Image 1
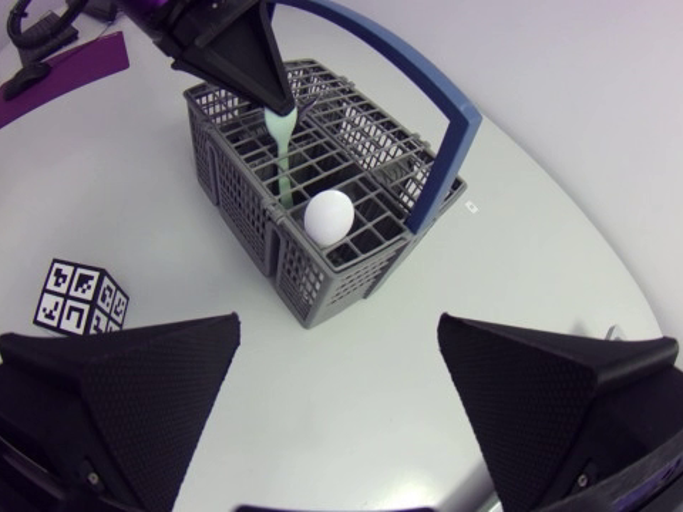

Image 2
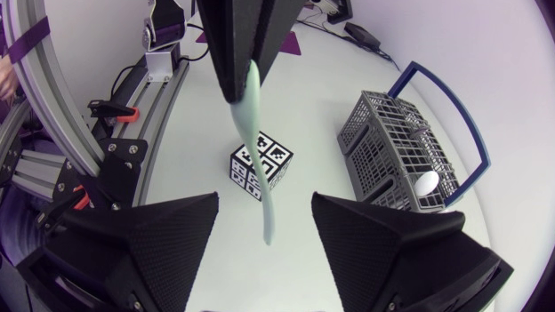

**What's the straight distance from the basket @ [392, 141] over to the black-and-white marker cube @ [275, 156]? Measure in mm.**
162 mm.

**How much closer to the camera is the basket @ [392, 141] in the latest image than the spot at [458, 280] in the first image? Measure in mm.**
104 mm.

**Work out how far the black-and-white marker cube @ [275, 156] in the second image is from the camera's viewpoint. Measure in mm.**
265 mm.

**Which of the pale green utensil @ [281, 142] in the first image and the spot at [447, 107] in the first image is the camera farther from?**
The pale green utensil @ [281, 142] in the first image.

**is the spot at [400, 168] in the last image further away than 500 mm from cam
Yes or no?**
No.

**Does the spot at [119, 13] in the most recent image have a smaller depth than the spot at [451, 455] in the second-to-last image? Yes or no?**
No.

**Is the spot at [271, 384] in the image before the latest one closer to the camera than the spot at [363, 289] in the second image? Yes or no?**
No.

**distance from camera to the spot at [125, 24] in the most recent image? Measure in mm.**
1234 mm.

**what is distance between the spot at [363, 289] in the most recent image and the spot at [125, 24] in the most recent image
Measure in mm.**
2325 mm.

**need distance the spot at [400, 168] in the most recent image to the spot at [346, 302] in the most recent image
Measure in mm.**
200 mm.

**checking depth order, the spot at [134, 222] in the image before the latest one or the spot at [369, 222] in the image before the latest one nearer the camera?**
The spot at [369, 222] in the image before the latest one.

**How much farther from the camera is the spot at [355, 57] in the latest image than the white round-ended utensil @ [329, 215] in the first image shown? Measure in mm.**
556 mm.

